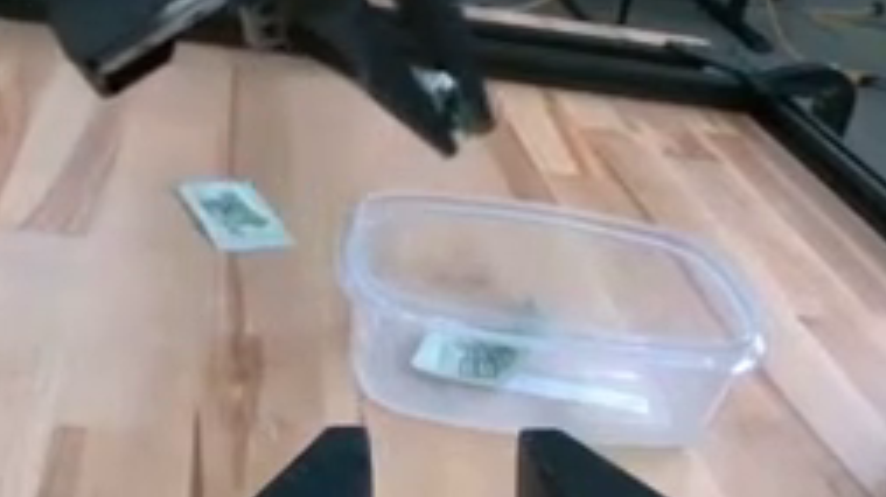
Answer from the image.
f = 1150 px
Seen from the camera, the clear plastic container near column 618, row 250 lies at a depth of 506 millimetres.
